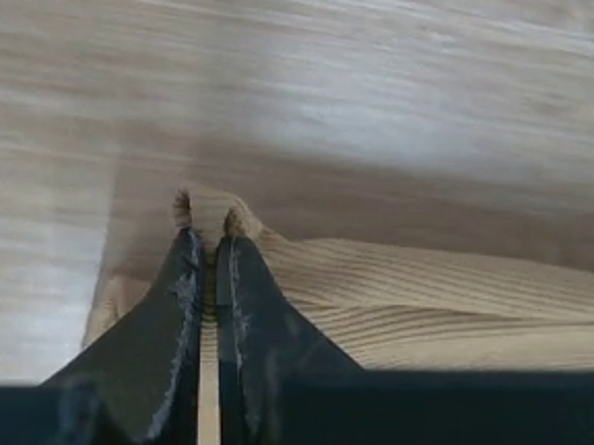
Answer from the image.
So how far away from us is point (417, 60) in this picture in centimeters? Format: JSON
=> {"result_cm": 19.5}
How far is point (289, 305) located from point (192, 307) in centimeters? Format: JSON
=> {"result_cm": 1.3}
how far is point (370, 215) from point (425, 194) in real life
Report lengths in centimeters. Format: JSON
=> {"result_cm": 1.5}
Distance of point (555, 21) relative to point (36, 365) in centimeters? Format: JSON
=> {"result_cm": 15.3}
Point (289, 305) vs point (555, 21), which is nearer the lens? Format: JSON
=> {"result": "point (289, 305)"}
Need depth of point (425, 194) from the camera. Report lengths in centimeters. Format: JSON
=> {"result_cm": 20.8}
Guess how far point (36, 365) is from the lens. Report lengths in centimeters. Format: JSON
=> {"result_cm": 19.7}
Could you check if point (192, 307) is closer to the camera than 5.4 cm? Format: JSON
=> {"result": false}
